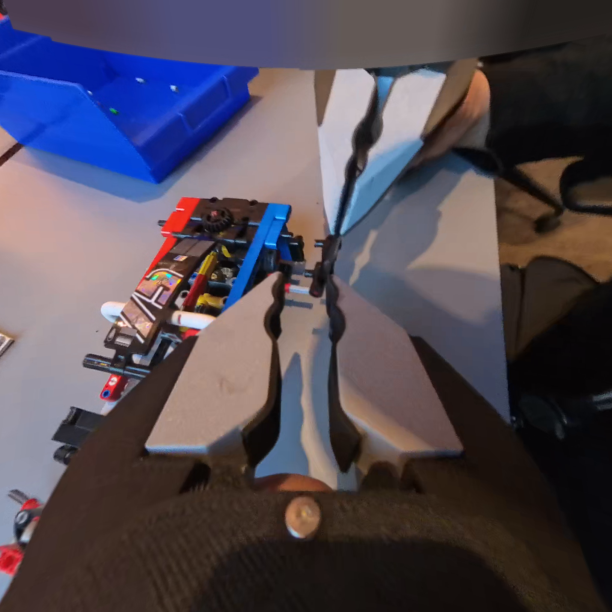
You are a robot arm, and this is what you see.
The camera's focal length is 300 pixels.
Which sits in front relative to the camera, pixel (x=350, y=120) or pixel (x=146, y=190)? pixel (x=350, y=120)
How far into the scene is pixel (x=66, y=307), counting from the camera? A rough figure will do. 25 centimeters
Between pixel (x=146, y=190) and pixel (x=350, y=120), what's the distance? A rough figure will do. 25 centimeters
